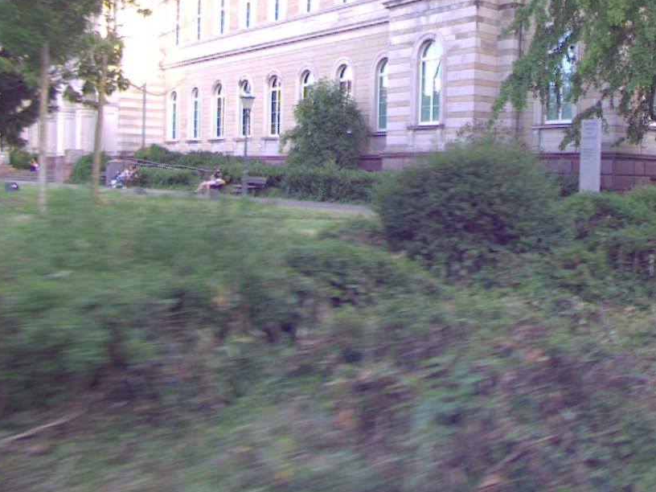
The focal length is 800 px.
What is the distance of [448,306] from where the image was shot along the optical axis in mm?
7203

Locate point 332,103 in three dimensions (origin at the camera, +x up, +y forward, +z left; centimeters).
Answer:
(629, 3649, -27)

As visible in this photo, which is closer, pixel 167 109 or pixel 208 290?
pixel 208 290

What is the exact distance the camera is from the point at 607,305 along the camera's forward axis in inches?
240

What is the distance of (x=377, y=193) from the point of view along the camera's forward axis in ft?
28.6

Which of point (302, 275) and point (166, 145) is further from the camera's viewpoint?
point (166, 145)

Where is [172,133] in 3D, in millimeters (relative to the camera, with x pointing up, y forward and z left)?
(7486, 56359, 10595)

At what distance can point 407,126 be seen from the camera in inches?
1276

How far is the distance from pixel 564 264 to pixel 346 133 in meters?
29.6

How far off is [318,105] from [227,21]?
15819 mm

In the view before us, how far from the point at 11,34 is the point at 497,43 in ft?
64.7

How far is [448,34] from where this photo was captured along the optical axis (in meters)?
30.2

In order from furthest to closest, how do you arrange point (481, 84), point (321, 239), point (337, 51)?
point (337, 51) → point (481, 84) → point (321, 239)

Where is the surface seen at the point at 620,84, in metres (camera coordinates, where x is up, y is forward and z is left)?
(4.58, 22.66, -8.67)

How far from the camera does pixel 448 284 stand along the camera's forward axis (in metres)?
7.61

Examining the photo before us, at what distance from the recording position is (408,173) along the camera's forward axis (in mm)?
8302

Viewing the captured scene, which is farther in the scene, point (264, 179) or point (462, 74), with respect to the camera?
point (264, 179)

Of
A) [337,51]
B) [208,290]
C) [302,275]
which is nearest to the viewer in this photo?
[208,290]

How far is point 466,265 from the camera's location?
7.97m

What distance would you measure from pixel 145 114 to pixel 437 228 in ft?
167

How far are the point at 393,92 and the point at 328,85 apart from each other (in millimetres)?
4450

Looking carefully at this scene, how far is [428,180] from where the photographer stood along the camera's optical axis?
8143 millimetres

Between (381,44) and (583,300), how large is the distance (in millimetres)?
31808
